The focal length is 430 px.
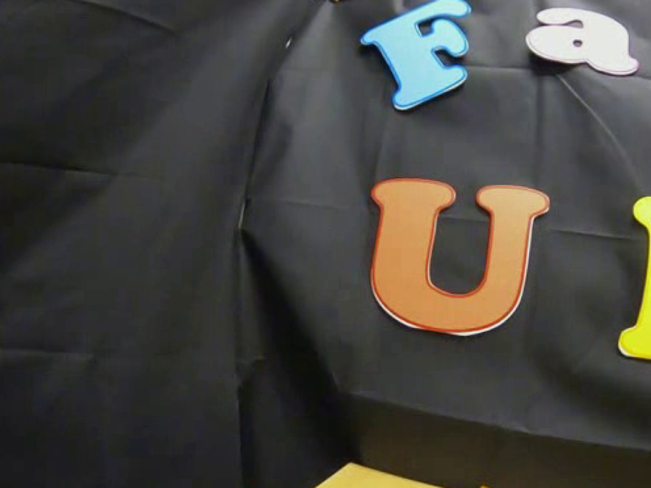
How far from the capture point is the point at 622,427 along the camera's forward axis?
0.48 meters

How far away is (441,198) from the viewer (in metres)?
0.77

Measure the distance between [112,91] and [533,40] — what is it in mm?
872

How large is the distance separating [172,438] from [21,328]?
1.276 ft

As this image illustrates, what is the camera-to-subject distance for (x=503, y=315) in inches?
24.92

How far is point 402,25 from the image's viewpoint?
965 mm

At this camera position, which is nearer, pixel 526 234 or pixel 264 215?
pixel 526 234

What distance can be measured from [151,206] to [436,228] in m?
0.54

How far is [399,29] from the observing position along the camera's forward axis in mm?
964

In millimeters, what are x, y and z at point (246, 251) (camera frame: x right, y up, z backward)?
(-174, -14, -910)

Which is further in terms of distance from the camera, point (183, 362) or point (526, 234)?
point (183, 362)

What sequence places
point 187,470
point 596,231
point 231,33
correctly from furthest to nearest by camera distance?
point 231,33 → point 187,470 → point 596,231

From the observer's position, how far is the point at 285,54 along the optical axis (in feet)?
3.47

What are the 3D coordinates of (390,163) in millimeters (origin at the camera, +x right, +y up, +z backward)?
(130, 194, -857)

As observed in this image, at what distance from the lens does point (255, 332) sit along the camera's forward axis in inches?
34.44

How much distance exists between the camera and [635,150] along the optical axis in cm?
58.9

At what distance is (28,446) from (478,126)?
1094mm

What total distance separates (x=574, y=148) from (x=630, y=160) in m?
0.11

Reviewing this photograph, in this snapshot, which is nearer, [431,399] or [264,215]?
[431,399]

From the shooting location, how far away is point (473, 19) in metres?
0.86

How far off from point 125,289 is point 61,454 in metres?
0.38

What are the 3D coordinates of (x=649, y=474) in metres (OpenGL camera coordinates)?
(0.537, -0.405, -0.438)

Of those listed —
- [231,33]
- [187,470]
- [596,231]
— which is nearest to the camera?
[596,231]
